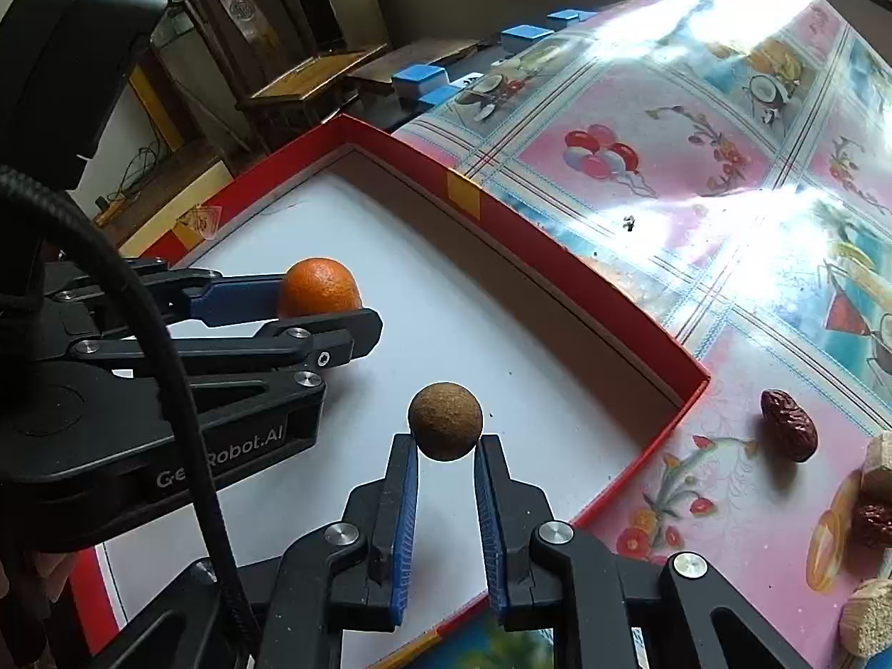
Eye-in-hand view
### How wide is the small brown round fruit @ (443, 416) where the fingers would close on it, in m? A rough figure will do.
I'd estimate 0.02 m.

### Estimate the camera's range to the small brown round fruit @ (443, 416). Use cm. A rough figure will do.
It's roughly 12 cm from the lens.

